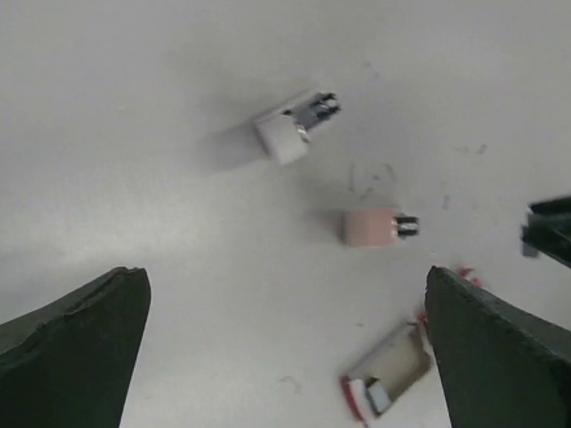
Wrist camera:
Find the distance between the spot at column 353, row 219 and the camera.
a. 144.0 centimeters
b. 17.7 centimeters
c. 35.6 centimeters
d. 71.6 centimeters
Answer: c
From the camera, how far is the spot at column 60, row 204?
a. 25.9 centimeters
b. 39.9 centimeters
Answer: a
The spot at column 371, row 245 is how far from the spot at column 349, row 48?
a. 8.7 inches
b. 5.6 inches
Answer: b
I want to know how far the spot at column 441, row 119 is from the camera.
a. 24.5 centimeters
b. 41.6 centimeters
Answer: b
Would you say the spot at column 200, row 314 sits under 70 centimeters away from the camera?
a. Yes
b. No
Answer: a
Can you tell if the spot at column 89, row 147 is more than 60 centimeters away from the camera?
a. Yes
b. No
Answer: b
